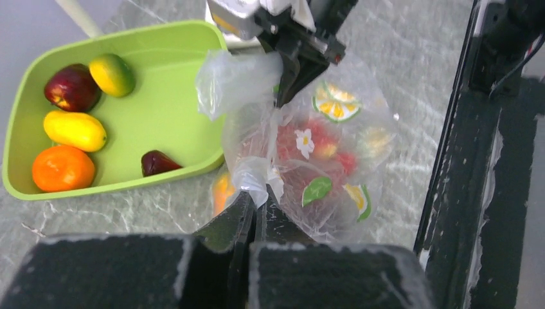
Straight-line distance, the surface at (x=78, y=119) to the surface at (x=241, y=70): 0.367 m.
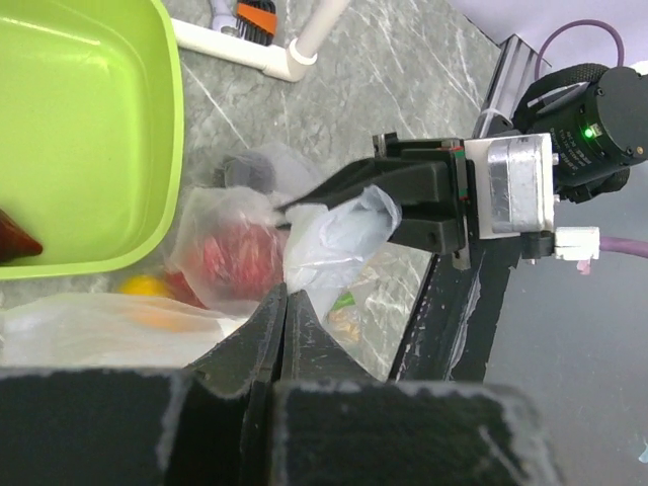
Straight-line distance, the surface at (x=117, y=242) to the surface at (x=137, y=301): 0.072 m.
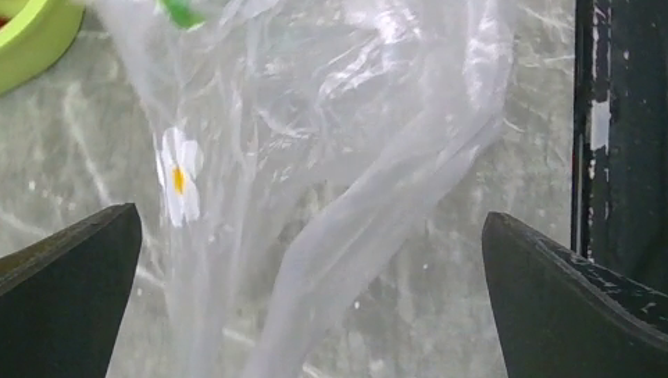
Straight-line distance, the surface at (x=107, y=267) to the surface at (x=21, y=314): 0.036 m.
